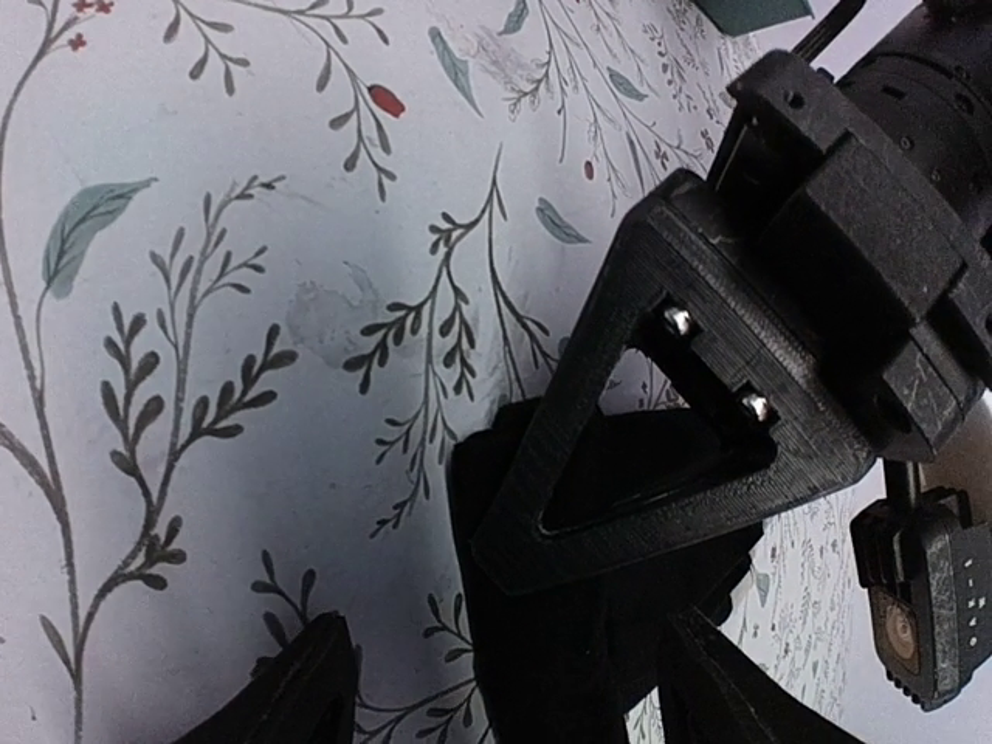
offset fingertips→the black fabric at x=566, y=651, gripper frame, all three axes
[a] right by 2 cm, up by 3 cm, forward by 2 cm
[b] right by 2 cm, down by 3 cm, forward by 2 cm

[b]

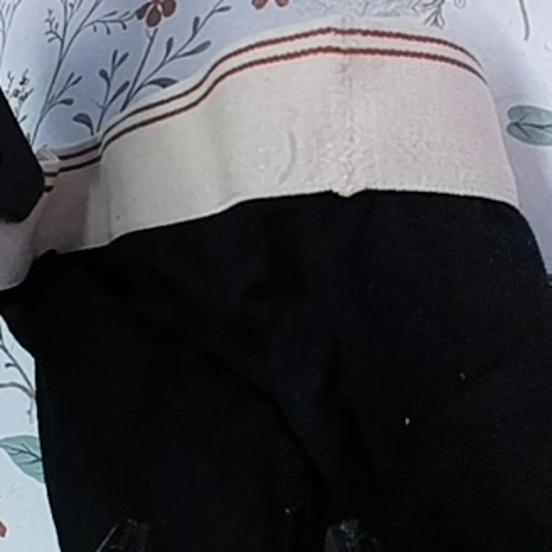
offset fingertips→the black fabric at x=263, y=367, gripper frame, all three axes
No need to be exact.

Right by 1 cm, up by 1 cm, forward by 3 cm.

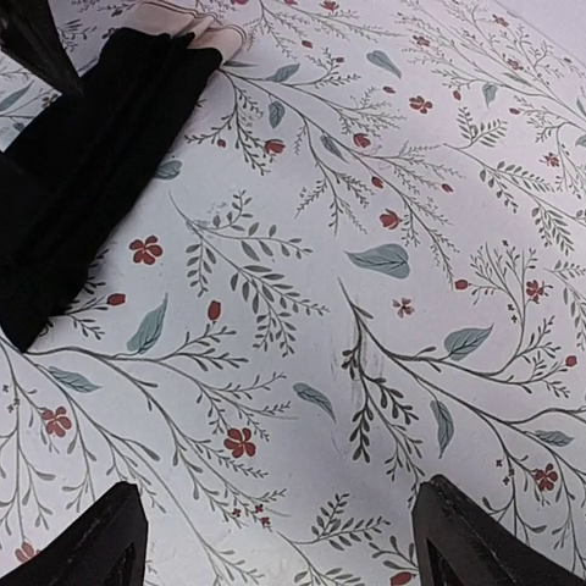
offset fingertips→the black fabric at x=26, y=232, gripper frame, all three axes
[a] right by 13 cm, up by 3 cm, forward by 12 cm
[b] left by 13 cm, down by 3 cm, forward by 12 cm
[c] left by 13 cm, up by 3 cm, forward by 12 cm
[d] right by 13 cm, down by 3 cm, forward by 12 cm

[c]

